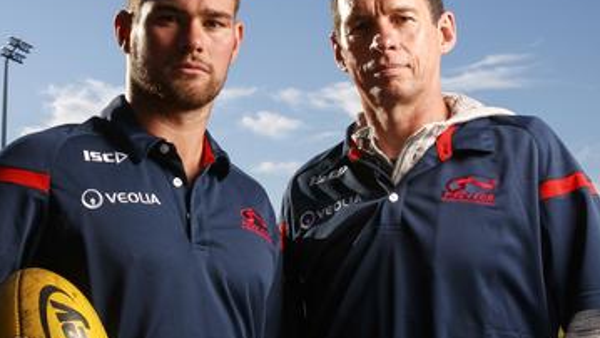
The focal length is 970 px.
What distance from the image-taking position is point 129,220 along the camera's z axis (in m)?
2.73

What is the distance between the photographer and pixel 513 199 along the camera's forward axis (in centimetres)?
278

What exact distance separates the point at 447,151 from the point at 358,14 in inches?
20.1

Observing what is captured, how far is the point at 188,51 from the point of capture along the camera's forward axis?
2920 mm

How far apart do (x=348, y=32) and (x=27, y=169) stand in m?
1.06

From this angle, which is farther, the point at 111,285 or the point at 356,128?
the point at 356,128

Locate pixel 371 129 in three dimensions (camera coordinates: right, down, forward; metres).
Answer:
(0.23, -0.13, 3.14)

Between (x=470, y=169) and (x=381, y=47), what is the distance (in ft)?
1.49

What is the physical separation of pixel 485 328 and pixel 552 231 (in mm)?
330

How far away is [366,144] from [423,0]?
48 centimetres

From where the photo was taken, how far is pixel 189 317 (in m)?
2.71

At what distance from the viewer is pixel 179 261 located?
8.97 ft

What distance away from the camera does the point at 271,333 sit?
3.05m

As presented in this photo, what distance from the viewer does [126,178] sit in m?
2.82

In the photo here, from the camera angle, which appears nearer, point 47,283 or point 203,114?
point 47,283

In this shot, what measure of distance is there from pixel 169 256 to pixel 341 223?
541 millimetres

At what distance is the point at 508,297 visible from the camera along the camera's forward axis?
2739mm

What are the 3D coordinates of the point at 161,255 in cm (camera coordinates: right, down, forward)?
(-39, 24, 271)

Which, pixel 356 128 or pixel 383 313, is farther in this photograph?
pixel 356 128

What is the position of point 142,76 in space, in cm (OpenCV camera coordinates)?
(-48, -28, 297)

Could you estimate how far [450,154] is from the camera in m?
2.87
